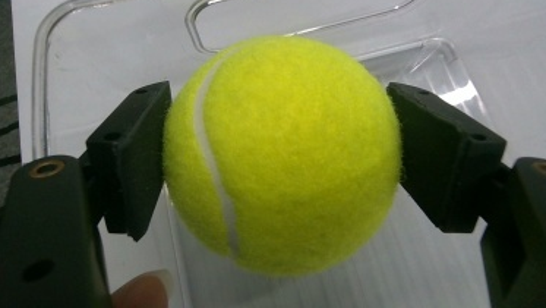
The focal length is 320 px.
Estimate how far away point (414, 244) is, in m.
0.131
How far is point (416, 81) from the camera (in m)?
0.151
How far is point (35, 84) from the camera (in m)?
0.166
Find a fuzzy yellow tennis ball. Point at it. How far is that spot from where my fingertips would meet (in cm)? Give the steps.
Where the fingertips would meet: pixel (271, 118), depth ≈ 10.8 cm
Fuzzy yellow tennis ball: pixel (281, 150), depth ≈ 7.9 cm
Ahead = object depth - fingertip depth = 7.9 - 10.8 = -2.9 cm
Right of the fingertips ≈ 0.1 cm
Down from the fingertips ≈ 0.9 cm
Distance = √(ahead² + right² + down²) = √((-2.9)² + 0.1² + 0.9²) = 3.0 cm
